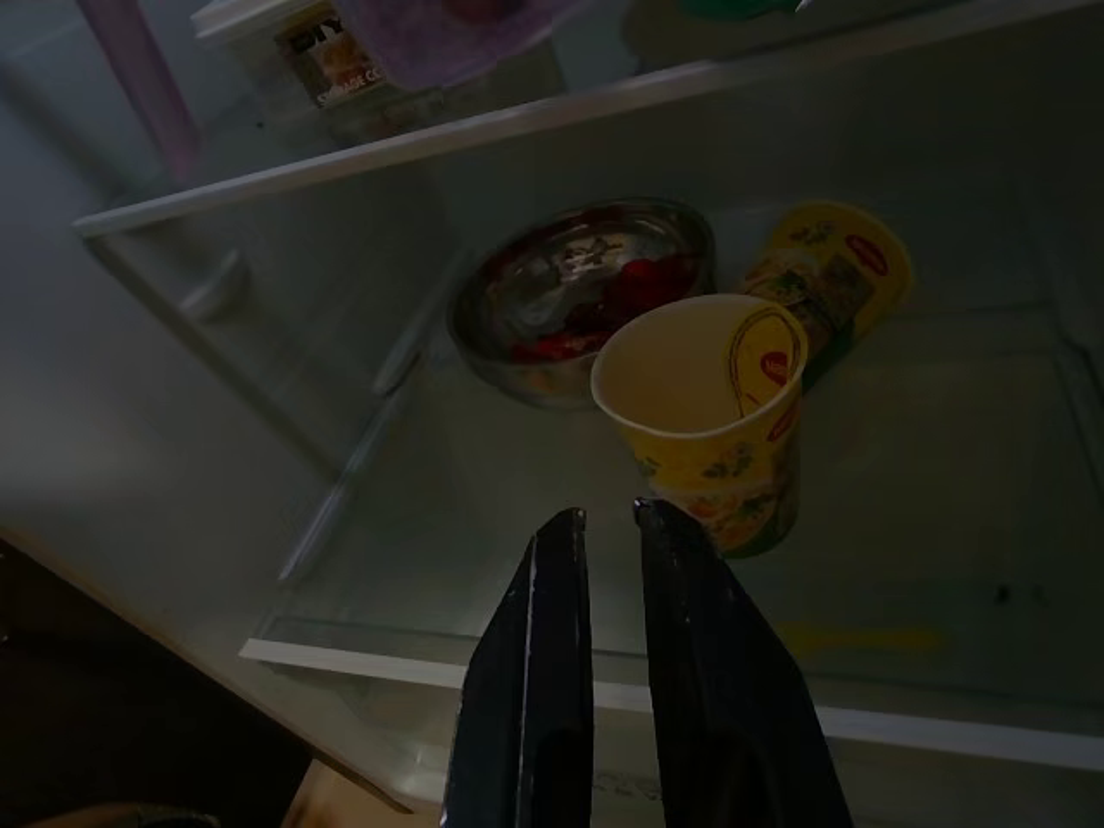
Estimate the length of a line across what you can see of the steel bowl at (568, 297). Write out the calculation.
Actual size ≈ 17.1 cm
Endpoints: (480, 375), (676, 205)
Size in pixels = √((676 − 480)² + (375 − 205)²) = 259 px
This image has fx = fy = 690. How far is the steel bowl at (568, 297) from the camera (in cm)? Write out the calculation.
Depth = focal length × actual size ÷ size in pixels = 690 × 17.1 ÷ 259 = 45.6 cm
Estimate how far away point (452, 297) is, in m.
0.453
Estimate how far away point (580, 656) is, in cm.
7.5
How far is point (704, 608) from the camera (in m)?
0.078
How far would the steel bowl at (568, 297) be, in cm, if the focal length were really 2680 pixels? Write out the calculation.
Depth = focal length × actual size ÷ size in pixels = 2680 × 17.1 ÷ 259 = 176.9 cm
